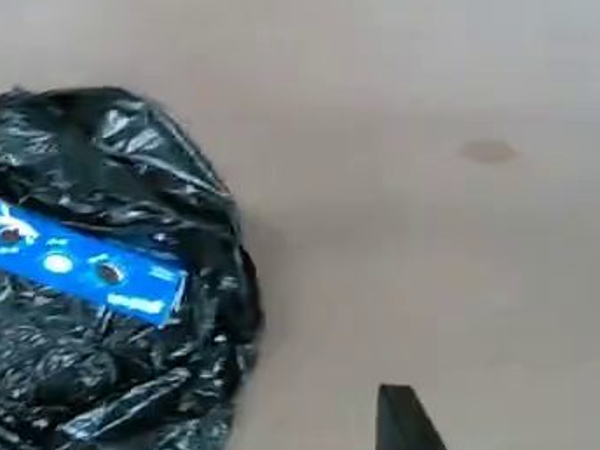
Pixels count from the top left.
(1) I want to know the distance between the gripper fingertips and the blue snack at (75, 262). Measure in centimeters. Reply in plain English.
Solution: It's 41.9 cm.
